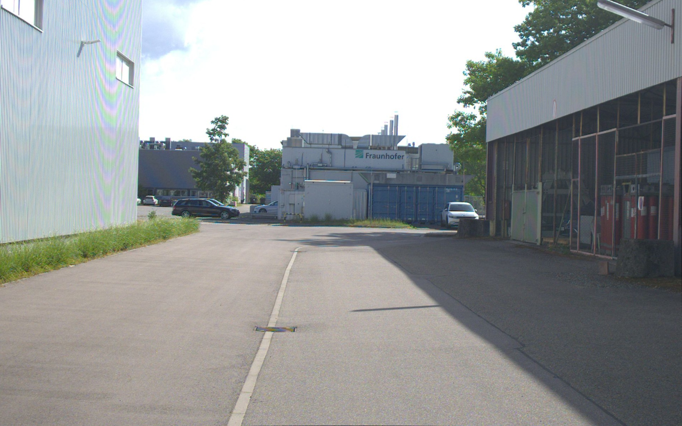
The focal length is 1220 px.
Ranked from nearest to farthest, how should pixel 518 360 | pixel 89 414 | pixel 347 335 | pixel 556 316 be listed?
pixel 89 414 < pixel 518 360 < pixel 347 335 < pixel 556 316

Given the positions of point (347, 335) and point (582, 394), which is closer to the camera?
point (582, 394)

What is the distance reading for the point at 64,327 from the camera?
45.4 feet

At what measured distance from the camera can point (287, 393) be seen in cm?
977

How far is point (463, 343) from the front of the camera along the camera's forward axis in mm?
12952

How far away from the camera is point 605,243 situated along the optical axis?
31.7 metres

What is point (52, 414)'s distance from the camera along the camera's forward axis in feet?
27.5

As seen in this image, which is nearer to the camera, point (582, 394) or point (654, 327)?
point (582, 394)

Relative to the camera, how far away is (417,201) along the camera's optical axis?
7851 cm

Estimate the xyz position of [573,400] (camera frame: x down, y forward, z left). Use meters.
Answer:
(1.43, 9.12, -1.76)

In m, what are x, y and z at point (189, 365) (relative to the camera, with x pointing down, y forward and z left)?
(1.45, 11.35, 1.39)

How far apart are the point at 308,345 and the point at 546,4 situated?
160 feet

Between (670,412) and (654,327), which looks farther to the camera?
(654,327)

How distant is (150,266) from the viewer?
25.5 meters

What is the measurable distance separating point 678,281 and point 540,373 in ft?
40.5

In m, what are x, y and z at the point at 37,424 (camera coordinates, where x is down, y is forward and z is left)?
(1.41, 8.02, 1.98)

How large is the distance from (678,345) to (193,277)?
461 inches

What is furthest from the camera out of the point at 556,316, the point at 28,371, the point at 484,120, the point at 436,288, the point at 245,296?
the point at 484,120

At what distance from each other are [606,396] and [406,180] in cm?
6922

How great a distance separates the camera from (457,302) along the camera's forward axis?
18064 millimetres

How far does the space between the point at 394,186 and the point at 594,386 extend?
6881cm

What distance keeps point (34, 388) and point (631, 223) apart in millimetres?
23314

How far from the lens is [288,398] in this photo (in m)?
9.57
